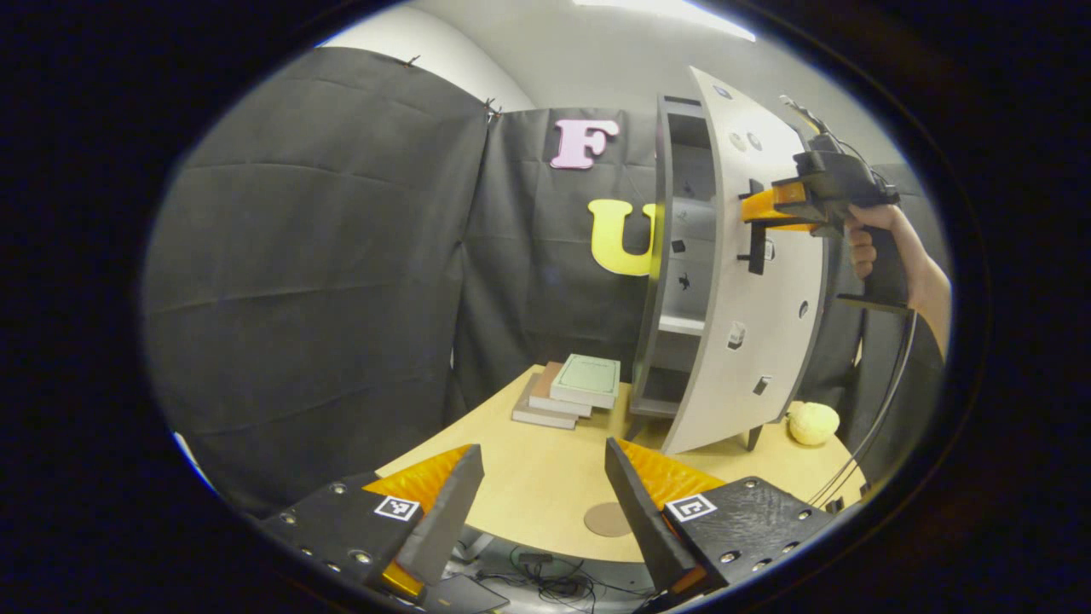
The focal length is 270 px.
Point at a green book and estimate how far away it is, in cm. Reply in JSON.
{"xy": [589, 378], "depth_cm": 71.2}
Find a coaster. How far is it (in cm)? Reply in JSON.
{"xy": [603, 510], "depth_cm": 35.5}
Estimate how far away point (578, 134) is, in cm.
93.7
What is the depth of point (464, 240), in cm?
107.3
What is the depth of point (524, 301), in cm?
104.3
